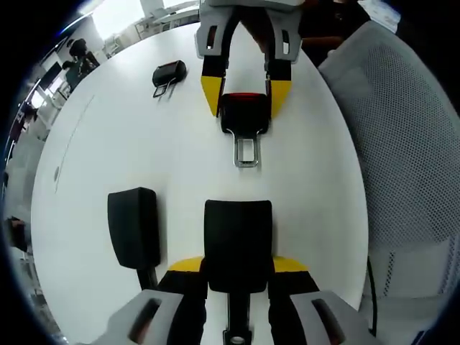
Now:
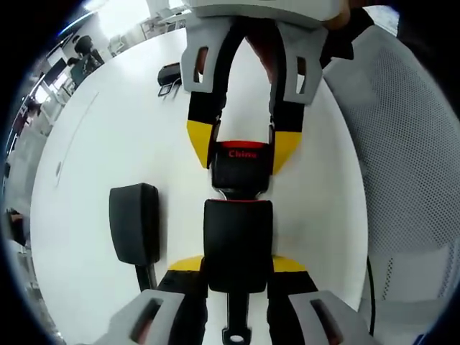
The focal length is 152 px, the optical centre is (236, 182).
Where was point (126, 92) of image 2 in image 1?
[121, 94]
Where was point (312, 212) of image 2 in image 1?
[312, 211]
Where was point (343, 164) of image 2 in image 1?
[343, 162]
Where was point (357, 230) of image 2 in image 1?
[358, 228]
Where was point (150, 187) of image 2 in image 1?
[148, 191]
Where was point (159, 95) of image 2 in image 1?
[154, 96]
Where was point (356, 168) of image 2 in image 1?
[355, 165]
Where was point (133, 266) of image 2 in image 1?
[134, 270]
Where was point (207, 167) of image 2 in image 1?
moved
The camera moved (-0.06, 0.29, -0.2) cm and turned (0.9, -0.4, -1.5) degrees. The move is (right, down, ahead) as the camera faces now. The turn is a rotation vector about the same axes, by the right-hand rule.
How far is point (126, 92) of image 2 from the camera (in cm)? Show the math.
In image 1: (121, 94)
Lens distortion: too large to triangulate
Depth: about 20.2 cm
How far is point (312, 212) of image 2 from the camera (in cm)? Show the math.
In image 1: (312, 211)
Lens distortion: too large to triangulate
Depth: about 13.2 cm
